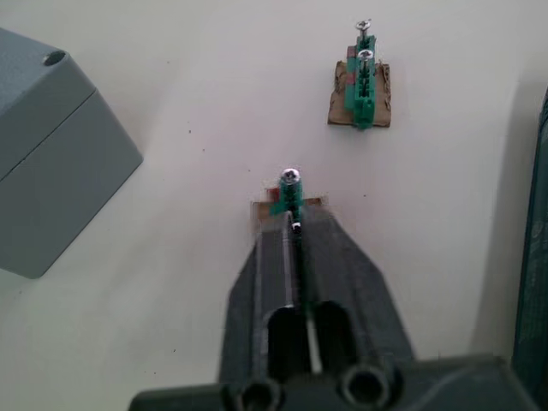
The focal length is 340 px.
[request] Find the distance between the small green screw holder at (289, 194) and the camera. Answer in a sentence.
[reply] Measured from the camera, the small green screw holder at (289, 194) is 11.6 cm away.
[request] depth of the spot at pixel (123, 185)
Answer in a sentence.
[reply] The distance between the lens and the spot at pixel (123, 185) is 13.5 cm.
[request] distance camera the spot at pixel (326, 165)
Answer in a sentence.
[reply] Relative to the camera, the spot at pixel (326, 165) sits at a depth of 12.9 cm.
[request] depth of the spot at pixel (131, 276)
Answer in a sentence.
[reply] The spot at pixel (131, 276) has a depth from the camera of 11.6 cm.
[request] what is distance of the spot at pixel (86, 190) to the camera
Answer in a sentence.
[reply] The z-distance from the camera to the spot at pixel (86, 190) is 12.5 cm.
